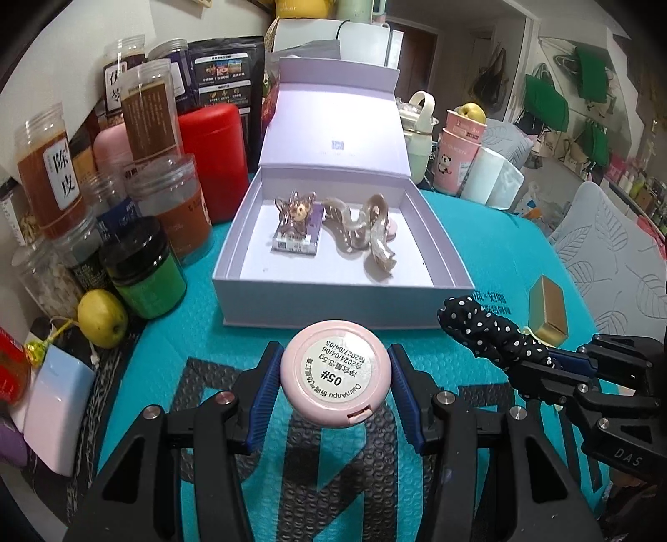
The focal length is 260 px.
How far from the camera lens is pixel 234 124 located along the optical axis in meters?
0.250

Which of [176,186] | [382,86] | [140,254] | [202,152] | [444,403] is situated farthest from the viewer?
[382,86]

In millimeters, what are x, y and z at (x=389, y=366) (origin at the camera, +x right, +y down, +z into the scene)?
(25, 36, 104)

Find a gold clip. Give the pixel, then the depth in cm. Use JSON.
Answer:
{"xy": [297, 227], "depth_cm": 27.6}

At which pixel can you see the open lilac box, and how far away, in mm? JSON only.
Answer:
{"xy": [334, 292], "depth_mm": 192}

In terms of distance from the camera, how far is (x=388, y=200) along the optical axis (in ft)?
1.225

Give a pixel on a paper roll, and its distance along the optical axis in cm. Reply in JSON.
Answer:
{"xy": [480, 175], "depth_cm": 42.1}

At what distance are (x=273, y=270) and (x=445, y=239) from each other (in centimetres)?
18.8

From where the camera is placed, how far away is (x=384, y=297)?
0.200 metres

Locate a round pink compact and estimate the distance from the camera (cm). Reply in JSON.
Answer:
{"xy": [336, 374], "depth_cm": 10.0}

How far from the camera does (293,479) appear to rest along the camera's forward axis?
0.136 m

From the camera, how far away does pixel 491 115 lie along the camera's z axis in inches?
59.18

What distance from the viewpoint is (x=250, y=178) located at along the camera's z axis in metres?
0.400

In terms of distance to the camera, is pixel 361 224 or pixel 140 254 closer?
pixel 140 254

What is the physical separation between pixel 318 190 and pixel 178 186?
0.667 feet

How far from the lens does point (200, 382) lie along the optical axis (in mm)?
175

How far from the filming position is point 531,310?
26.1 centimetres

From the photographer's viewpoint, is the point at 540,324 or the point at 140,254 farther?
the point at 540,324

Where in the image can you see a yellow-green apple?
(102, 319)

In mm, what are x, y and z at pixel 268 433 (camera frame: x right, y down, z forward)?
(-46, 109, 158)

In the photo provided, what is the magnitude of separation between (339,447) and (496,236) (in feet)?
1.332

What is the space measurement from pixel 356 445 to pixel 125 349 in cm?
22.3

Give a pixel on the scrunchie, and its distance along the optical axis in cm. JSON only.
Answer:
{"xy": [488, 329], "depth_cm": 11.9}
